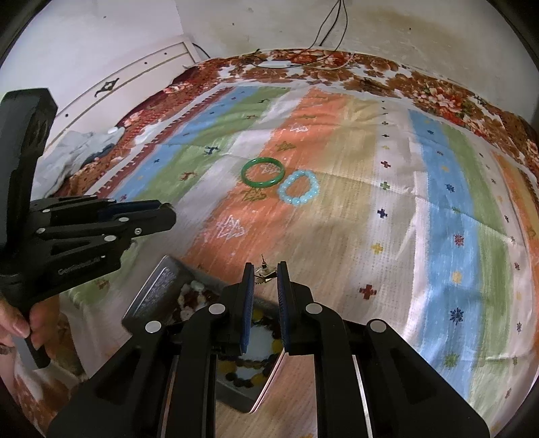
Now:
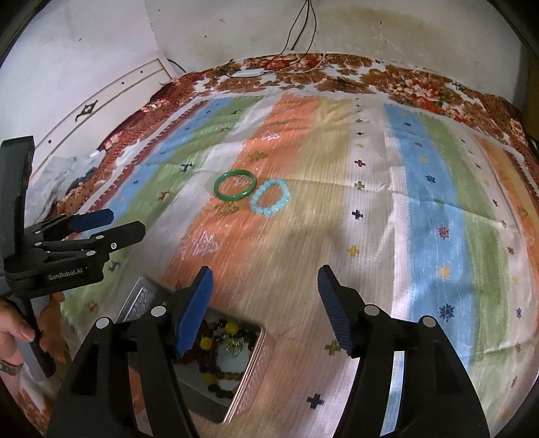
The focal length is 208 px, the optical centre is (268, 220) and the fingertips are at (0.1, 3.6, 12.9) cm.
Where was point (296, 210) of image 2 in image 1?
[324, 203]
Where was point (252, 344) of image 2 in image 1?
[275, 332]
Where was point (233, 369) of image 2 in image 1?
[253, 356]
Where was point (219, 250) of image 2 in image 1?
[245, 236]
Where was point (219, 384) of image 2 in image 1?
[236, 372]
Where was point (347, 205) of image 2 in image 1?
[373, 203]
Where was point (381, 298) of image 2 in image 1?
[401, 296]
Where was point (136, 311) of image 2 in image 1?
[155, 291]
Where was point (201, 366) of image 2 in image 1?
[219, 353]
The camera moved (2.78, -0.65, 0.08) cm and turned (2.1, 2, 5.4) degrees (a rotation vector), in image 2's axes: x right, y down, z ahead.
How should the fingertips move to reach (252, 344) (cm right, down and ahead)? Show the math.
In image 1: (275, 332)
Lens distortion: too large to triangulate
Depth ~ 17.9 cm
Right of the camera ~ -1.6 cm
Down from the camera ~ 12.2 cm
From the fingertips = (right, down, depth) - fingertips = (-1.6, 12.2, 17.9) - (0.1, 3.6, 12.9) = (-1.7, 8.6, 5.0) cm
Between the fingers? no
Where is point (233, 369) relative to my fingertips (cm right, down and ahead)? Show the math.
In image 1: (253, 356)
Lens distortion: too large to triangulate
Depth ~ 17.0 cm
Right of the camera ~ -3.6 cm
Down from the camera ~ 15.1 cm
From the fingertips = (right, down, depth) - fingertips = (-3.6, 15.1, 17.0) - (0.1, 3.6, 12.9) = (-3.7, 11.5, 4.1) cm
Between the fingers? no
